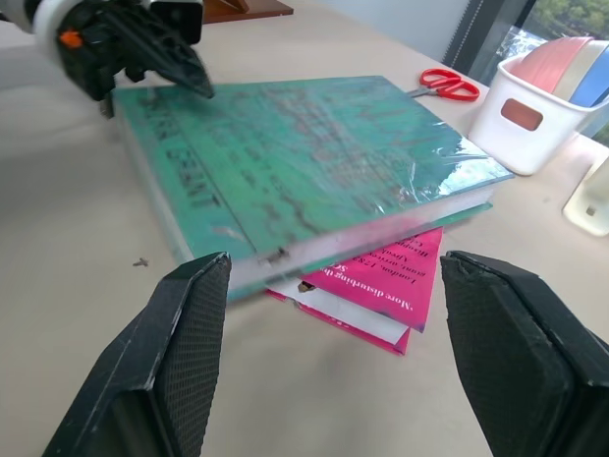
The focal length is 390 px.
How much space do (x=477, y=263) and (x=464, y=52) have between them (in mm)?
878

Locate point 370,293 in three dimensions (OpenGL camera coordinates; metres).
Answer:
(0.038, -0.037, -0.222)

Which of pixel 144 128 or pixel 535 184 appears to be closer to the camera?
pixel 144 128

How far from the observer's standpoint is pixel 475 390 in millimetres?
79

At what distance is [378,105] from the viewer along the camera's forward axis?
322 millimetres

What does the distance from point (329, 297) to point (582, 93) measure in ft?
1.045

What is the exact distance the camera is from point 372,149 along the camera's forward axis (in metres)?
0.271

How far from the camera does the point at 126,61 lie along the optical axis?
25.5 cm

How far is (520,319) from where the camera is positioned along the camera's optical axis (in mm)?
66

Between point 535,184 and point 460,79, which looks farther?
point 460,79

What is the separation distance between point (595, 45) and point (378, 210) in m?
0.310

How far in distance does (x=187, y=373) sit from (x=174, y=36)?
24.6 centimetres

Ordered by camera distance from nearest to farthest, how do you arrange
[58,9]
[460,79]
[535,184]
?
[58,9], [535,184], [460,79]

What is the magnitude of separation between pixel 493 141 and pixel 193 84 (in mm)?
307

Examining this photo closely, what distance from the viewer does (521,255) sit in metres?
0.311

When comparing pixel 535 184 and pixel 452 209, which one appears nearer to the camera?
pixel 452 209

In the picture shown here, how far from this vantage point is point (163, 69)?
251 millimetres

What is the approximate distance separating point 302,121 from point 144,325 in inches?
9.37

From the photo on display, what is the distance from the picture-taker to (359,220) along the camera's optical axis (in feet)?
0.704

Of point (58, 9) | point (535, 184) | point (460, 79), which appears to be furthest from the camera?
point (460, 79)

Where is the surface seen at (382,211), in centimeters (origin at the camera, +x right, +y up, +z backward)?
(4.5, 1.0, -22.4)

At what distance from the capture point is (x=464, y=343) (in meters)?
0.086

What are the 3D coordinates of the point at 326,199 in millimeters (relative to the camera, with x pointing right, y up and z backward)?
(13, 16, -223)
